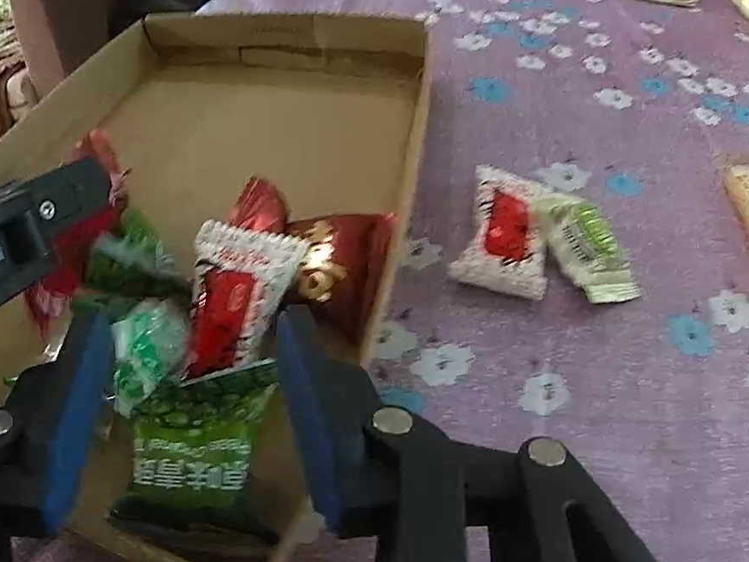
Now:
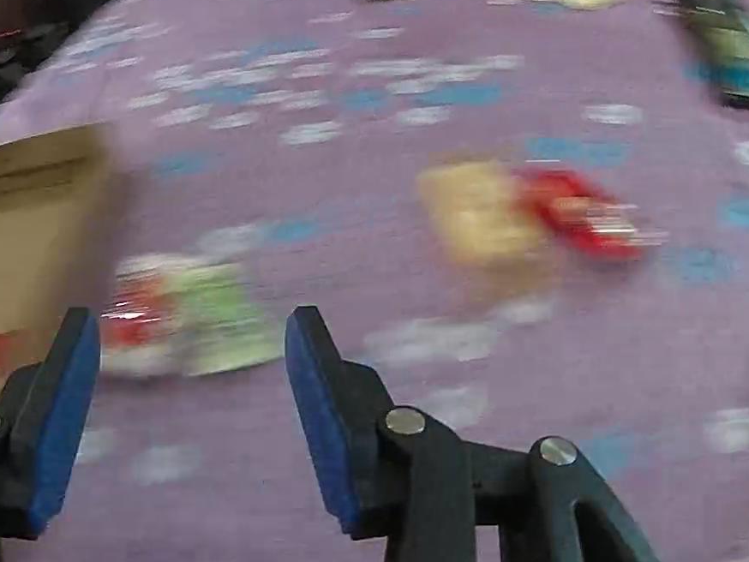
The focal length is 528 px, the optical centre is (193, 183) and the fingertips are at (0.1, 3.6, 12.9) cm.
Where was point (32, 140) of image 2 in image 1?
[332, 17]
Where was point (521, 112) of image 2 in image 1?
out of view
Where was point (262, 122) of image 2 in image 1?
[559, 72]
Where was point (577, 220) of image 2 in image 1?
out of view
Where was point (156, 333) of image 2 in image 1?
[528, 249]
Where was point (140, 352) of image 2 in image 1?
[514, 266]
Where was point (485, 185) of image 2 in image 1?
out of view
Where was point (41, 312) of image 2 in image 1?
[409, 201]
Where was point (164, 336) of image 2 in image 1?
[532, 254]
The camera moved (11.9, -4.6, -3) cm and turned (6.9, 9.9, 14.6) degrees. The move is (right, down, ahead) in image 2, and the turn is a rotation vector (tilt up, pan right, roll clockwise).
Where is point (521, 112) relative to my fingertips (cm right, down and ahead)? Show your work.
Same point in image 1: out of view, so can't triangulate
Depth by eye ≈ 26.1 cm
Right of the camera ≈ 19.0 cm
Down from the camera ≈ -4.1 cm
Offset = (right, down, depth) - fingertips = (19.0, -4.1, 26.1) - (0.1, 3.6, 12.9) = (18.9, -7.7, 13.2) cm
If I closed now, would that point be between the fingertips? no
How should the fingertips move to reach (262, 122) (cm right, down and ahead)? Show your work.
Same point in image 1: (559, 72)
Lens distortion: too large to triangulate
Depth by eye ≈ 35.0 cm
Right of the camera = (x - centre x) · depth / focal length = (262 - 193) · 35.0 / 528 = 4.6 cm
Down from the camera = (y - centre y) · depth / focal length = (122 - 183) · 35.0 / 528 = -4.0 cm
Offset = (right, down, depth) - fingertips = (4.6, -4.0, 35.0) - (0.1, 3.6, 12.9) = (4.5, -7.6, 22.1) cm
If I closed now, would that point be between the fingertips? no
